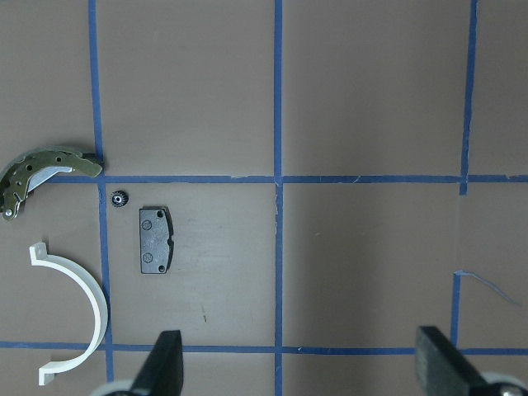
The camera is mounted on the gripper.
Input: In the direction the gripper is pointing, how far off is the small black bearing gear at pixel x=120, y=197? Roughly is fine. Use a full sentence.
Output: The remaining forward travel before the fingers are even with the small black bearing gear at pixel x=120, y=197 is 35 cm.
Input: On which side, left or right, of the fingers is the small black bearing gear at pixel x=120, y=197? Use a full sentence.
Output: To center on the small black bearing gear at pixel x=120, y=197, the arm must translate left.
